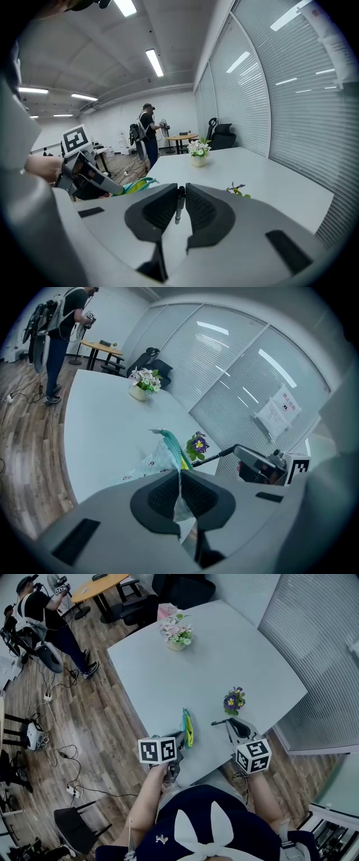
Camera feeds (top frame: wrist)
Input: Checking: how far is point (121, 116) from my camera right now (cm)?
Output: About 370.5 cm from the camera.
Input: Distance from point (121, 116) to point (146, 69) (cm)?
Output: 257.0 cm
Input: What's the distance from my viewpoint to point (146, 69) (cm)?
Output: 242.6 cm.
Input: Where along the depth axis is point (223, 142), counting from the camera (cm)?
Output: It's 112.5 cm away.
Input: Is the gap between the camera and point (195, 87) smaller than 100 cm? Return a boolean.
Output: False
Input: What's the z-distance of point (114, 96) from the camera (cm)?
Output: Somewhere near 320.7 cm.
